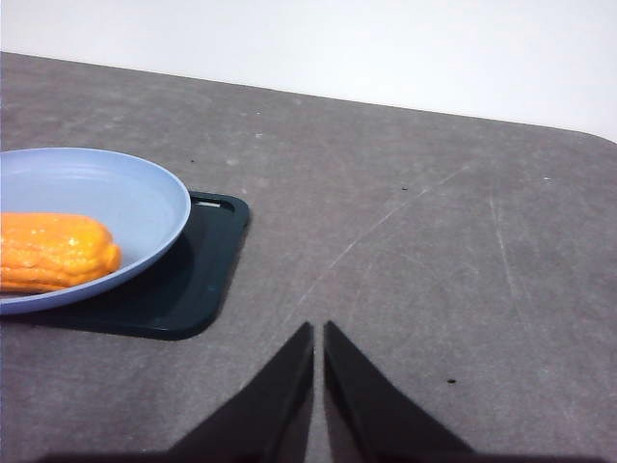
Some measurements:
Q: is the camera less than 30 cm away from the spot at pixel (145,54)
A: no
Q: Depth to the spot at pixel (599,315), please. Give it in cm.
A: 33.3 cm
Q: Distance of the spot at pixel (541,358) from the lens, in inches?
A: 11.4 in
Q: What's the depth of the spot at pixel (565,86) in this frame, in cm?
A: 66.7 cm
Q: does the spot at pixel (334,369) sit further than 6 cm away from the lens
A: yes
